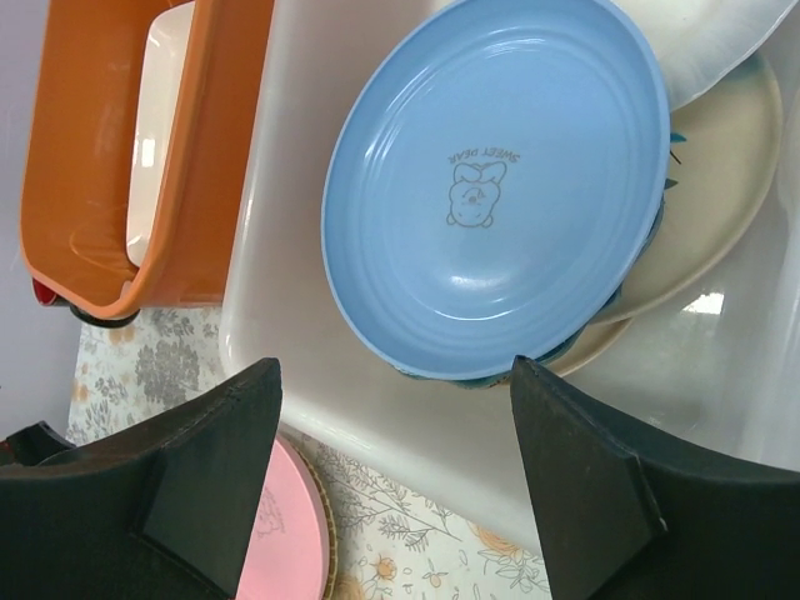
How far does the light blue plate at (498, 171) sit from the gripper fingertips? 144 millimetres
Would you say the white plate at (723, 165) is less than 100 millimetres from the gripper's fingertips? no
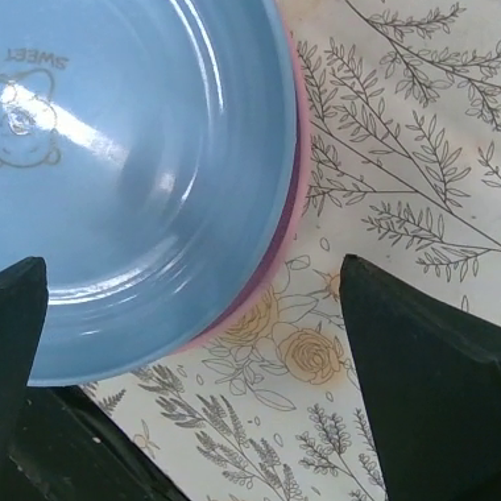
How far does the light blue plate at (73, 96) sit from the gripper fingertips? 79 millimetres
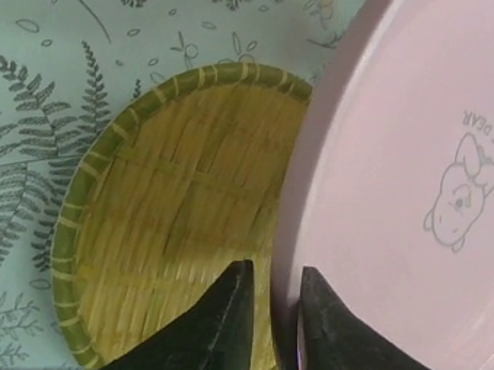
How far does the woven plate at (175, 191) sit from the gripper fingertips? 130 millimetres
